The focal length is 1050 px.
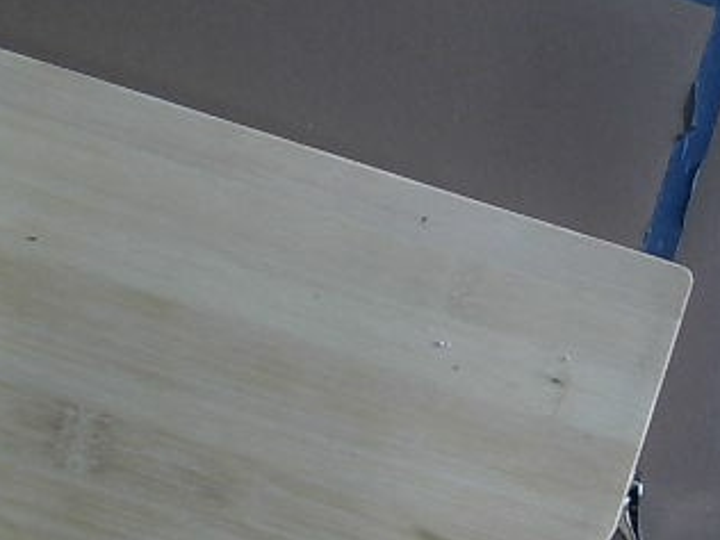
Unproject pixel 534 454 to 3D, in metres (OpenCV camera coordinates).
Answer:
(0.052, 0.055, 0.307)

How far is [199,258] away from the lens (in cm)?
32.3

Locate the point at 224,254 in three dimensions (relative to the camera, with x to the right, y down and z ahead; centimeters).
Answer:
(-4.0, -0.4, 32.3)

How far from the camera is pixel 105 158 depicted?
1.081 ft

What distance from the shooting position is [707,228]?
0.32 meters

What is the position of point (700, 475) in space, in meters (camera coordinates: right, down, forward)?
(0.105, 0.063, 0.312)

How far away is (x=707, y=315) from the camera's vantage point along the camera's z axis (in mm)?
316

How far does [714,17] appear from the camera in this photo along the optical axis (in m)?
0.32

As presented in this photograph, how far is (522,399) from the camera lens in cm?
30.9

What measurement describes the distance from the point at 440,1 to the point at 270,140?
68 millimetres

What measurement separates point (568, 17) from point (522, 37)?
0.61 inches

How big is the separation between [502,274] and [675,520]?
0.09 m

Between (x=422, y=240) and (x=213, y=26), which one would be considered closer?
(x=422, y=240)

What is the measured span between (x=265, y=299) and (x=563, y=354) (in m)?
0.09

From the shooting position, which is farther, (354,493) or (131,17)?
(131,17)

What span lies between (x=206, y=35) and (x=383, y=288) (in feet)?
0.31

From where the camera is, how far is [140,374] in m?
0.32

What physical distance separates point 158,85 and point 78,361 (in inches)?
3.44

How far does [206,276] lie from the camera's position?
322 mm

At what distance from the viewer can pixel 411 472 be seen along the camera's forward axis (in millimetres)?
311

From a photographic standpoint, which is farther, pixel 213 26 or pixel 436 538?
pixel 213 26
